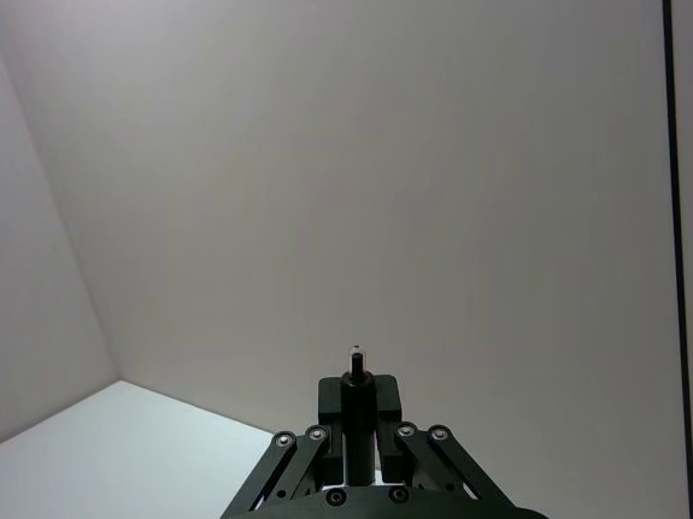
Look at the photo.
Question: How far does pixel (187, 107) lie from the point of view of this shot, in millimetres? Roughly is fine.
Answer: around 554 mm

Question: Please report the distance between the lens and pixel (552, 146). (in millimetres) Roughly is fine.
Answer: around 331 mm

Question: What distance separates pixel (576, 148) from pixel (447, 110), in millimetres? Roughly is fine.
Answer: around 100 mm

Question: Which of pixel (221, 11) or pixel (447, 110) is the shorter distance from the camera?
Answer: pixel (447, 110)

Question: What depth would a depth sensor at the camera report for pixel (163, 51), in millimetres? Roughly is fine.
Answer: around 545 mm

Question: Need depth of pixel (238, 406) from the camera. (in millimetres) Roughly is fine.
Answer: around 719 mm

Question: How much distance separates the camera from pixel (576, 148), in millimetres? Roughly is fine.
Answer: around 322 mm

